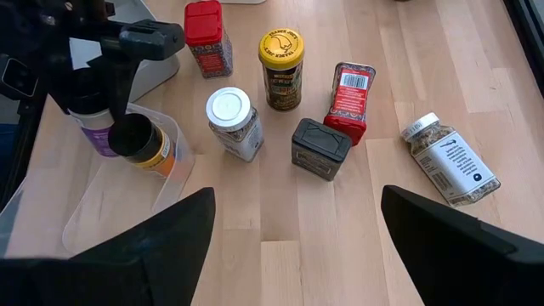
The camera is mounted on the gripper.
The estimated length of the toppled jar at column 447, row 159 is 10.6 cm.
The camera sees the tabletop at column 357, row 246 at a depth of 32.2 cm.
In the real scene, the tabletop at column 357, row 246 and the red box at column 350, row 100 are separated by 17.0 cm, point to point.
